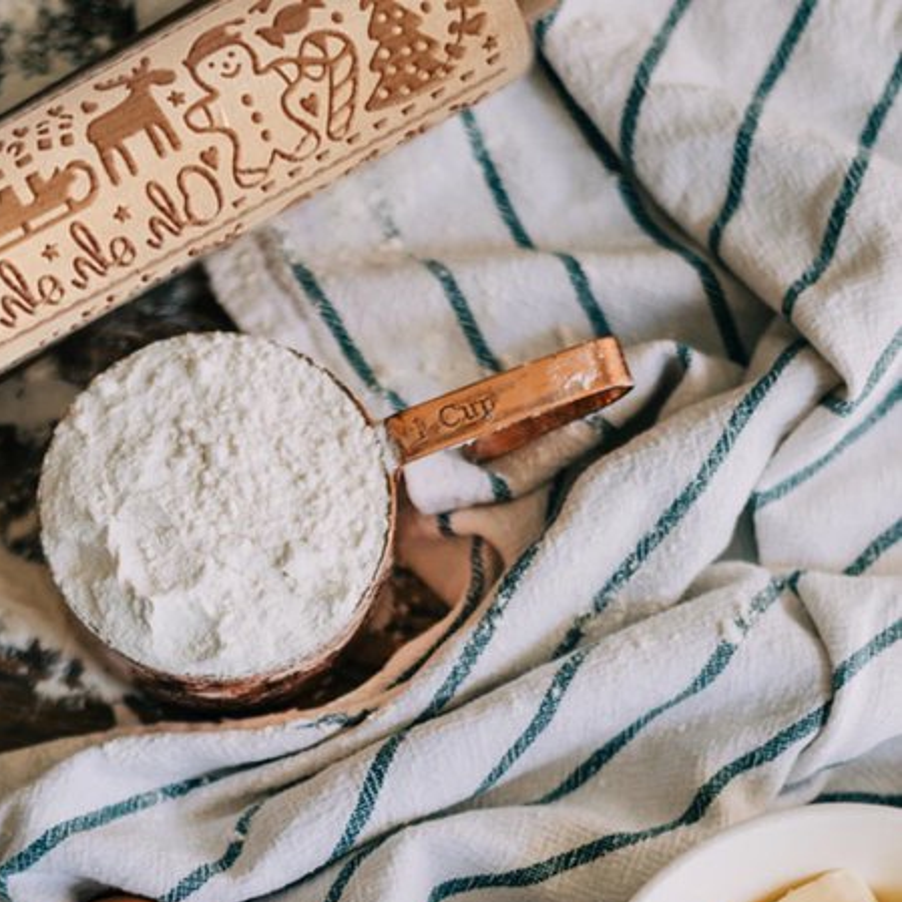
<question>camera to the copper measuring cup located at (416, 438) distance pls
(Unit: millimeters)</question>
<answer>606 millimeters</answer>
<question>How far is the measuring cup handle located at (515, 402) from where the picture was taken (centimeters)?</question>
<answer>59.9 centimeters</answer>
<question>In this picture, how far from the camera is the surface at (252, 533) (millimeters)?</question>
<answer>603 millimeters</answer>
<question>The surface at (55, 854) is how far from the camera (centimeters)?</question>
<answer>61.4 centimeters</answer>
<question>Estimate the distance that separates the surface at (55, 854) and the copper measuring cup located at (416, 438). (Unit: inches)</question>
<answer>4.9 inches</answer>
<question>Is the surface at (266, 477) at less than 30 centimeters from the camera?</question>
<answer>No</answer>
